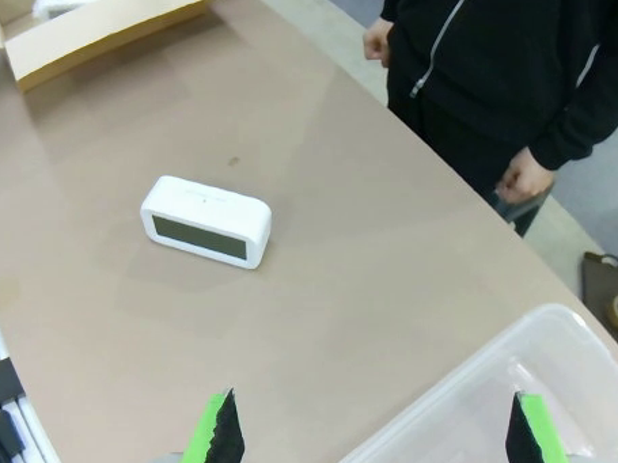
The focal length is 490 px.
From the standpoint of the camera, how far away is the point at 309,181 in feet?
2.04

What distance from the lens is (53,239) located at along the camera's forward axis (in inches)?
21.79

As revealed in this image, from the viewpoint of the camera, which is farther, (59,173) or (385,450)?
(59,173)

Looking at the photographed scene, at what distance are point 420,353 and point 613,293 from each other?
57.79 inches

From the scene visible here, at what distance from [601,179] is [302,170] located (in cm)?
187.0

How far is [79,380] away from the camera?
468 millimetres

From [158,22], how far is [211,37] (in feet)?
0.32

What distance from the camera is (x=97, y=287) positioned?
525 mm

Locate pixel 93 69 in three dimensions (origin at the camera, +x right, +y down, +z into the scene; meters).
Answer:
(-0.349, -0.262, 0.717)

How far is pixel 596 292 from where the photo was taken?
62.05 inches

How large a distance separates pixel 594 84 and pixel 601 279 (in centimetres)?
125.9

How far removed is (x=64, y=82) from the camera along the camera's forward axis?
70.0 centimetres

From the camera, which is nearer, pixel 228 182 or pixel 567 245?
pixel 228 182

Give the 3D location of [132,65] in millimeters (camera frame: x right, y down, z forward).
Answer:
(-282, -264, 724)

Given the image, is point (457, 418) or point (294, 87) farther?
point (294, 87)

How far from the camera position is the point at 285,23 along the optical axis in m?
0.80

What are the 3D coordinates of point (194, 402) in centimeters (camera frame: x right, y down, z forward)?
(-11.7, 17.0, 46.8)

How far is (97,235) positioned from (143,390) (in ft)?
0.66

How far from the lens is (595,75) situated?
0.61 metres

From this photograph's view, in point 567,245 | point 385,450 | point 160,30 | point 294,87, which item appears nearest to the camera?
point 385,450

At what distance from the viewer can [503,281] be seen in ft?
1.87

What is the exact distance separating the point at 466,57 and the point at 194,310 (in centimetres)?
50.6

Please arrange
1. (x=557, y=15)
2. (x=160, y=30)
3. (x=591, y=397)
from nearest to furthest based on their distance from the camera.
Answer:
(x=591, y=397)
(x=557, y=15)
(x=160, y=30)
